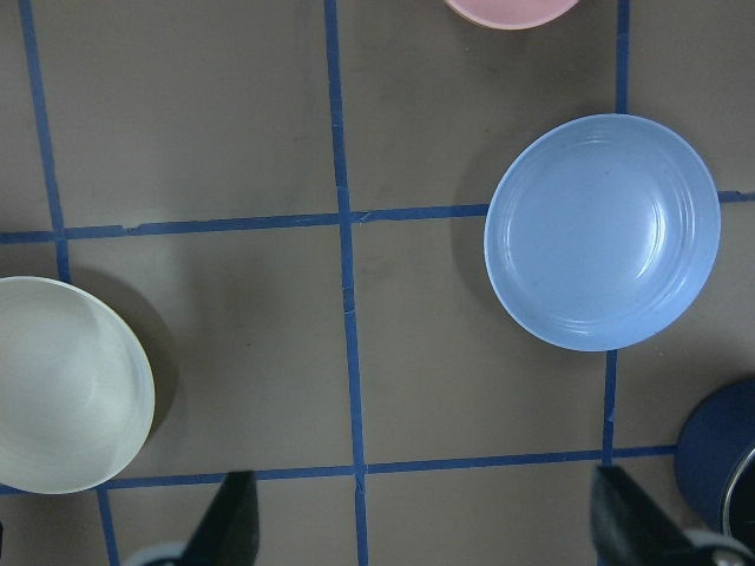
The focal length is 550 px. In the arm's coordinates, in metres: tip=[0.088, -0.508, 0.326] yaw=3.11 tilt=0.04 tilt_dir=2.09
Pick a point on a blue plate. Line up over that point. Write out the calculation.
Blue plate: pixel (604, 221)
Where the gripper would land: (386, 294)
Error right in the picture ≈ 0.191 m
Error up in the picture ≈ 0.060 m
Picture right, in the arm's axes = (cos(yaw), sin(yaw)) = (cos(3.11), sin(3.11)) = (-1.000, 0.032)
Picture up, in the arm's axes = (-sin(yaw), cos(yaw)) = (-0.032, -1.000)
Move = error right × picture right + error up × picture up = 0.191 × (-1.000, 0.032) + 0.060 × (-0.032, -1.000) = (-0.193, -0.054) m
Target = tip + move = (0.088, -0.508) + (-0.193, -0.054) = (-0.105, -0.562) m
Distance to move = √((-0.193)² + (-0.054)²) = 0.200 m
Lined up before the move (within 0.02 m)? 0.200 ≥ 0.02, so no
